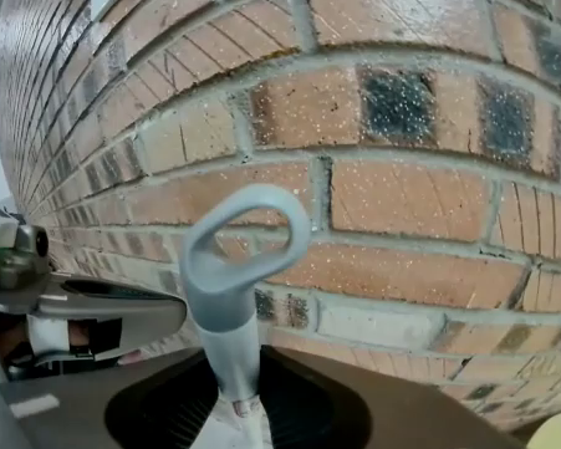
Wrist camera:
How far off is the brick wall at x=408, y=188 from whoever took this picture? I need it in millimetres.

The camera is 114 millimetres from the brick wall at x=408, y=188.

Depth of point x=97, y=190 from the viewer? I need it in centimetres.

21.6 centimetres.

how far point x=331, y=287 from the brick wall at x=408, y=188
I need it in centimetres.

9.7 centimetres

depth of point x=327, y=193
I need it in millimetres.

I'd estimate 132 millimetres.

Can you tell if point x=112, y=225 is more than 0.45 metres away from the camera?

no

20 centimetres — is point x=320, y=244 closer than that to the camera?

yes

